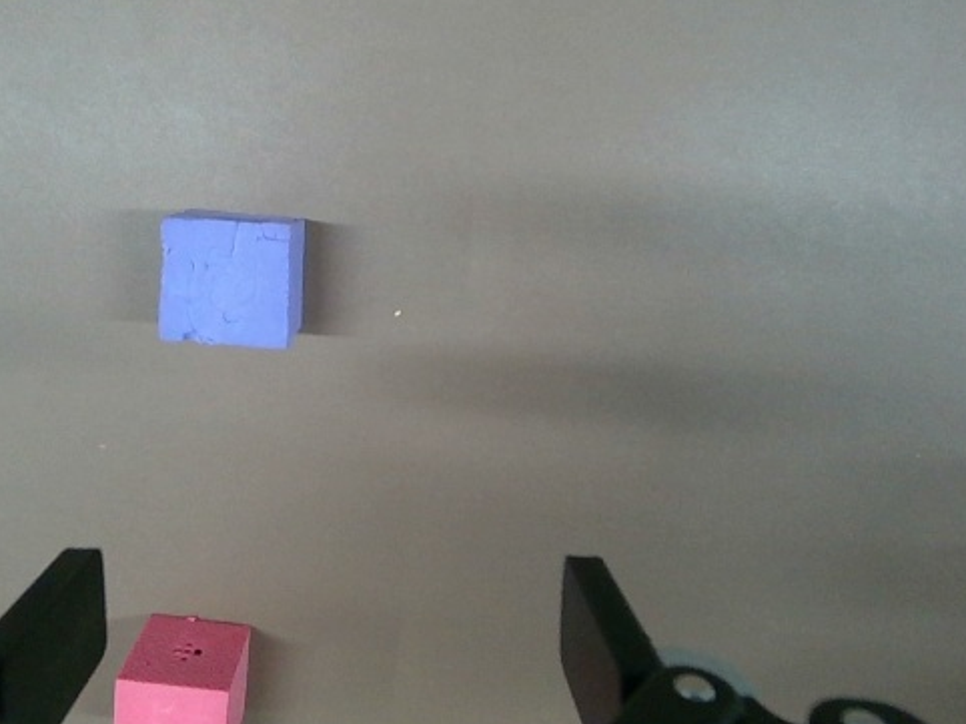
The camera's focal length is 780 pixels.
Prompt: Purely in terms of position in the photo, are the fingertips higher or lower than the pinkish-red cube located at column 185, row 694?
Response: Higher

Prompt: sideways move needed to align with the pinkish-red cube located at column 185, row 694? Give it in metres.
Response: Left: 0.092 m

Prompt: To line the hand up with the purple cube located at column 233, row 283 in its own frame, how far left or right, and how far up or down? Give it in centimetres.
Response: Left: 5.9 cm and up: 5.5 cm

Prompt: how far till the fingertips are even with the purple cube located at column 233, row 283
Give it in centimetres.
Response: 20.2 cm

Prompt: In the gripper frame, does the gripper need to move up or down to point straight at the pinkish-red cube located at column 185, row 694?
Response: Down

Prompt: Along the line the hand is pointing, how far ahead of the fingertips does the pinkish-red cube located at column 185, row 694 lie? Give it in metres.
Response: 0.222 m

